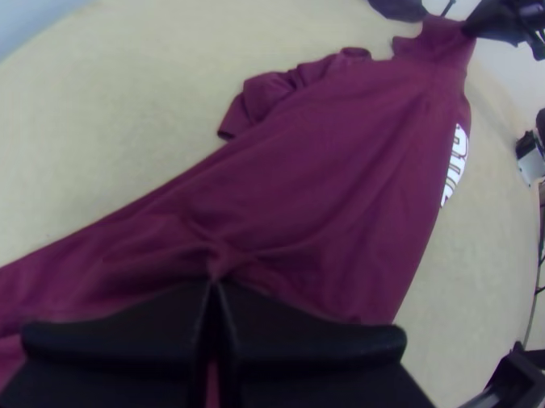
Distance of the spot at pixel (375, 84) relative to the spot at pixel (374, 101)? [centimetres] 2.0
Distance of the spot at pixel (121, 120) relative to the spot at pixel (437, 269)? [centimetres] 29.7
Distance of the spot at pixel (50, 100) relative to the spot at pixel (350, 13)? [centimetres] 41.9
Does the camera see the spot at pixel (375, 84) from a shorter distance than the spot at pixel (121, 120)? no
In this photo, does the spot at pixel (437, 269) lie less than 17 cm from the point the shot was taken from? no
In this picture, how far from the camera is the spot at pixel (250, 42)? [centimetres] 25.7
How much farther off is the spot at pixel (350, 13) than the spot at pixel (50, 100)? [centimetres] 17.1
